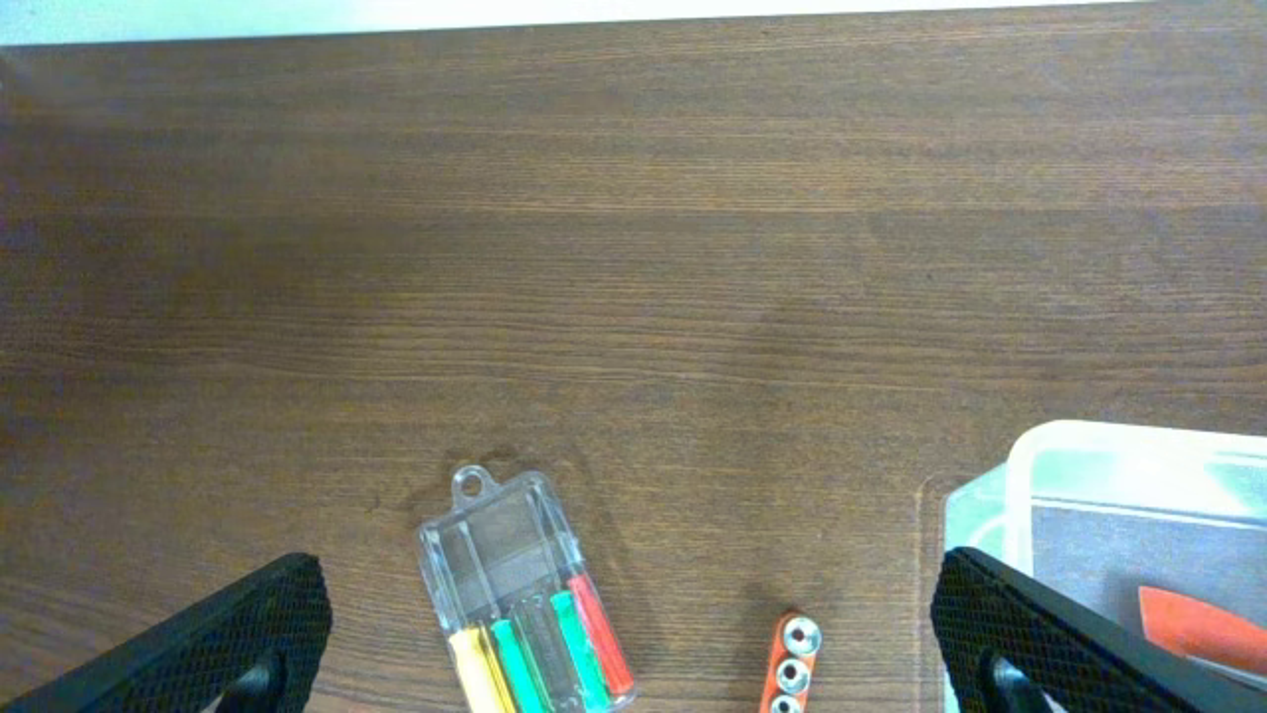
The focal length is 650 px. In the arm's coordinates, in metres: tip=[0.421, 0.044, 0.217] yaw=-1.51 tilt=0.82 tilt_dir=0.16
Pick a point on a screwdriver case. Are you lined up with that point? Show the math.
Screwdriver case: pixel (535, 646)
Going straight down, the gripper lands at: (683, 597)
Offset right in the picture ≈ -0.069 m
Offset up in the picture ≈ -0.022 m
Picture right, in the arm's axes = (cos(yaw), sin(yaw)) = (cos(-1.51), sin(-1.51)) = (0.061, -0.998)
Picture up, in the arm's axes = (-sin(yaw), cos(yaw)) = (0.998, 0.061)
Move = offset right × picture right + offset up × picture up = -0.069 × (0.061, -0.998) + (-0.022) × (0.998, 0.061) = (-0.026, 0.068) m
New position = tip + move = (0.421, 0.044) + (-0.026, 0.068) = (0.395, 0.112) m
Length of the move = √((-0.026)² + 0.068²) = 0.073 m
Lined up (within 0.02 m)? 0.073 ≥ 0.02, so no
